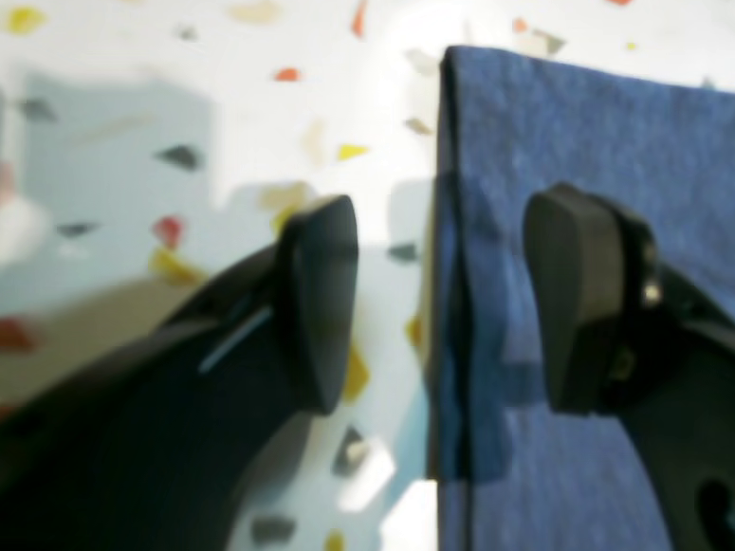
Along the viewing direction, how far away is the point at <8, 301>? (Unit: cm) 14.0
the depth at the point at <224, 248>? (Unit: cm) 14.4
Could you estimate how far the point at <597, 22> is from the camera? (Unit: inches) 6.3
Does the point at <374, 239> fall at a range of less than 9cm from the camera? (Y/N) N
